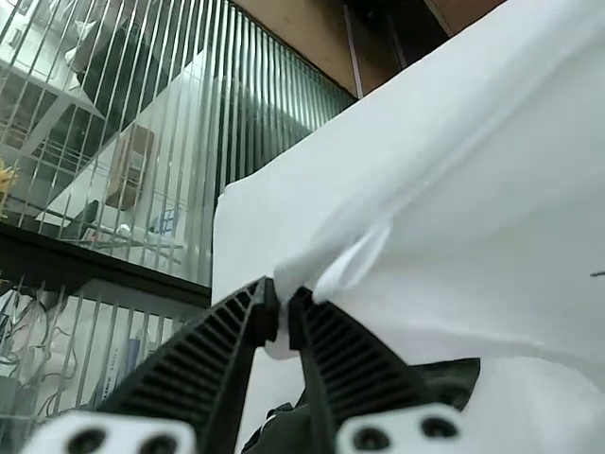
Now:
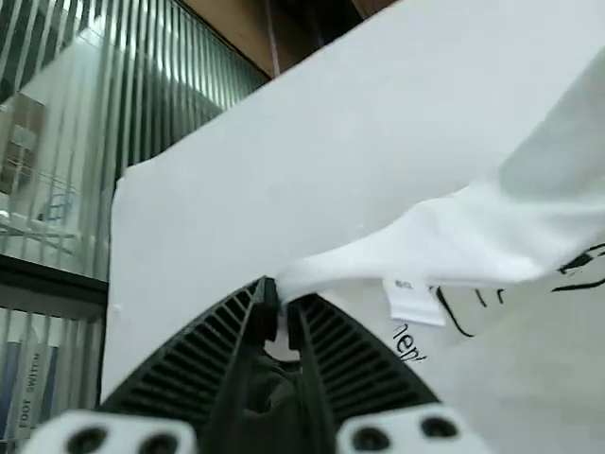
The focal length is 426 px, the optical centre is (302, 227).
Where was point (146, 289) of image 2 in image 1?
hidden
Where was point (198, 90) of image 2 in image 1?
[286, 112]
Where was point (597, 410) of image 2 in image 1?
out of view
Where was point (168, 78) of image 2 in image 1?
[260, 103]
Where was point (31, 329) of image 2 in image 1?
[148, 328]
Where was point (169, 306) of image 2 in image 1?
hidden
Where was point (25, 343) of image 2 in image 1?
[143, 340]
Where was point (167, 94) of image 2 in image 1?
[259, 117]
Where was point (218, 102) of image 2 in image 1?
[304, 123]
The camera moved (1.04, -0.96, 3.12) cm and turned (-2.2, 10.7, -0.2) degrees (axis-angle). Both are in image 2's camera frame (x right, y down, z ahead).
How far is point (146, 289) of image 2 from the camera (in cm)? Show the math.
Match in image 1: hidden, so can't triangulate
Depth ≈ 54.2 cm
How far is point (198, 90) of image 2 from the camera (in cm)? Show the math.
Match in image 1: (286, 112)
Lens distortion: small
Without the rotation = (286, 112) rotated by (2.2, -10.7, 0.2) degrees = (205, 91)
Disparity in x = 205 − 198 = 7 px, too small to triangulate
Depth ≈ 131.7 cm
